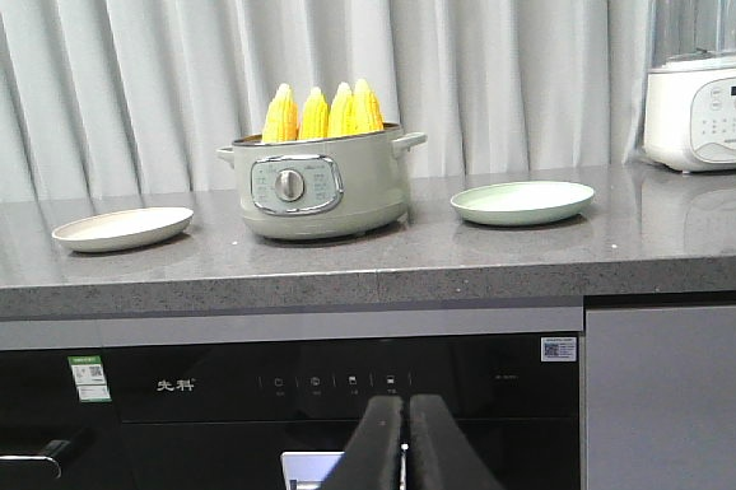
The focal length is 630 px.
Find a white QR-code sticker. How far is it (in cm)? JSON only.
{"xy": [555, 349], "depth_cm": 76.0}
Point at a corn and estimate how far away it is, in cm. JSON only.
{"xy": [315, 108], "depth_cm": 97.0}
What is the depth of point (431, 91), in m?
1.316
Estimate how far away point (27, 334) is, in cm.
80.3
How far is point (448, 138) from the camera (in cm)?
132.7
